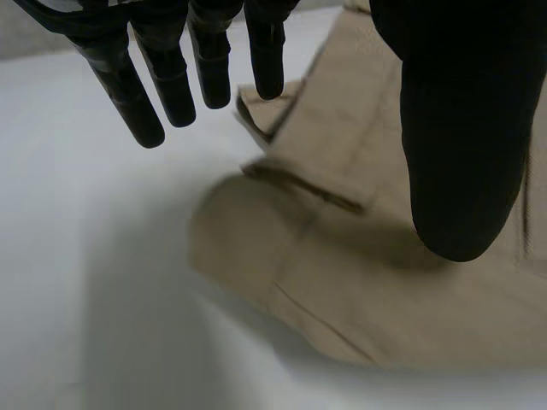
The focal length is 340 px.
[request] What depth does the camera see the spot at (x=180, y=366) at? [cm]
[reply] 18.4 centimetres
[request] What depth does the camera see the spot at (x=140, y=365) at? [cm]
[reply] 18.3 centimetres
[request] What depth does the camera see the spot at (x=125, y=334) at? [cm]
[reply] 19.3 centimetres
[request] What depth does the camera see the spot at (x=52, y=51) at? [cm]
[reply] 54.3 centimetres
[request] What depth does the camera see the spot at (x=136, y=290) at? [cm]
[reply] 21.0 centimetres
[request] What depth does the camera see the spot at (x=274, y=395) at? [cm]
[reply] 17.5 centimetres
